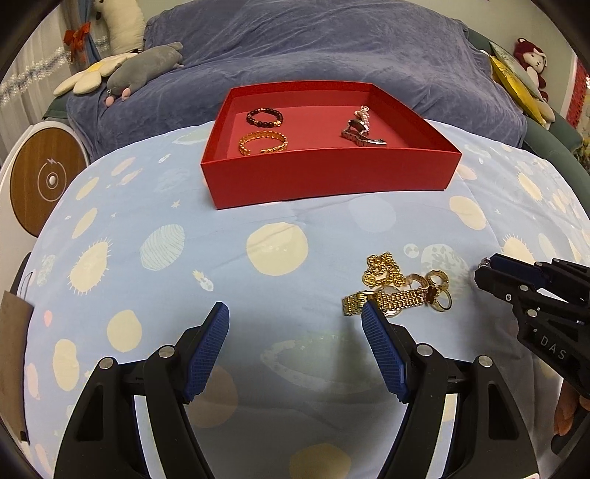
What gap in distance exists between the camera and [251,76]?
600mm

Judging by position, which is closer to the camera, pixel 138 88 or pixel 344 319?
pixel 344 319

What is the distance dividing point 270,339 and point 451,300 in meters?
0.132

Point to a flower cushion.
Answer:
(88, 75)

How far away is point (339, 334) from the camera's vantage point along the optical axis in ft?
0.430

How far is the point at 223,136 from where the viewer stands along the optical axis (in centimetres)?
23.3

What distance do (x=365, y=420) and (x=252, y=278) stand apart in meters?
0.119

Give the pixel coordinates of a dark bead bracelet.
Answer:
(264, 117)

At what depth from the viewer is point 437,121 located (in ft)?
2.179

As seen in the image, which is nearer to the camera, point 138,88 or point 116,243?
point 116,243

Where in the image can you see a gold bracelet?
[263, 143]

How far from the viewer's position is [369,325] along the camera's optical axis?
10.6 centimetres

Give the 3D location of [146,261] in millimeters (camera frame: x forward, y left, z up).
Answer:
(164, 128, -12)

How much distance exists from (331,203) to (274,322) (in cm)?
11.1

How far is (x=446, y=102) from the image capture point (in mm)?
614

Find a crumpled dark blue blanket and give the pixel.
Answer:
(313, 48)

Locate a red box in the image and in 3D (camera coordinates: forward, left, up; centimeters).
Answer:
[325, 177], at (18.0, -2.3, 5.8)

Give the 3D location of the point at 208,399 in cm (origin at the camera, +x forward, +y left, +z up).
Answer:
(10.6, 5.2, -9.0)

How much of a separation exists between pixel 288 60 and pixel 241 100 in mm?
556

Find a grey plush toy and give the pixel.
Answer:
[147,66]

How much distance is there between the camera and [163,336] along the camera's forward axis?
12.9 centimetres

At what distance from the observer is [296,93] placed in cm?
31.1

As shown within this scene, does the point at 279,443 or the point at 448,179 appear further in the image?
the point at 448,179
